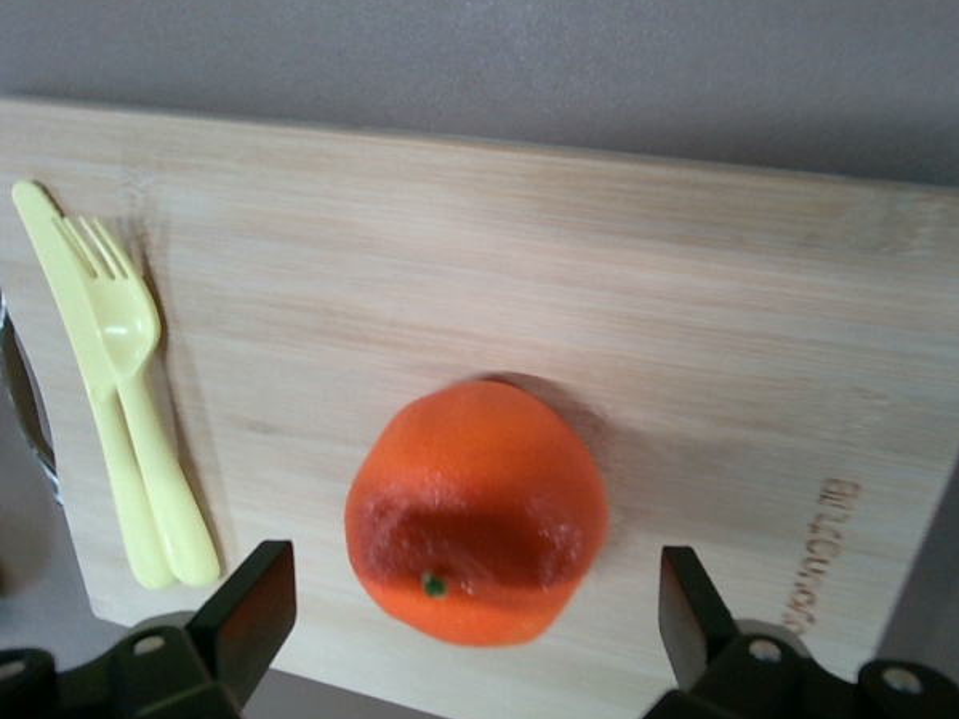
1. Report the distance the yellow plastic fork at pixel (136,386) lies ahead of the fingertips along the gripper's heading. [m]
0.062
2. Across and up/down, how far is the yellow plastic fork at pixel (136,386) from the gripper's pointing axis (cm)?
12.8 to the left / 4.2 up
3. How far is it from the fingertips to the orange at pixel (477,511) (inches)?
0.9
